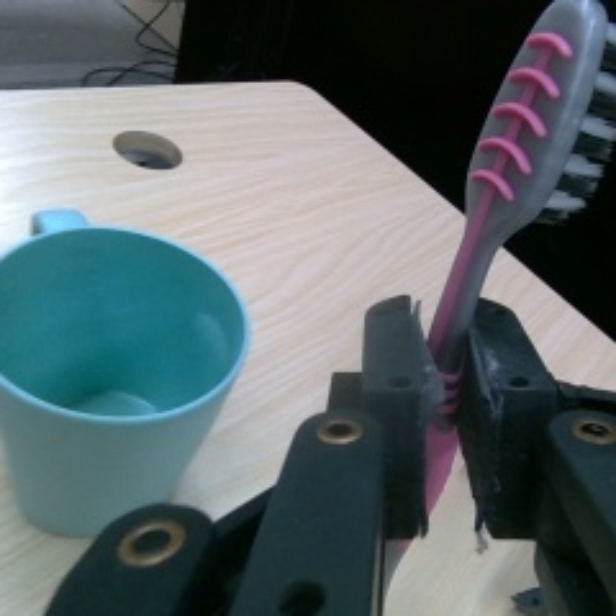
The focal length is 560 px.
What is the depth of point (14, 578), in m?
0.207
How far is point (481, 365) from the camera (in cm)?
8.6
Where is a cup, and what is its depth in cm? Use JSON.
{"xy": [109, 322], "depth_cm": 23.7}
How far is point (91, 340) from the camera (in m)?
0.239
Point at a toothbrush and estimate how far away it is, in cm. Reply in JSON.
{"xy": [547, 139], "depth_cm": 8.1}
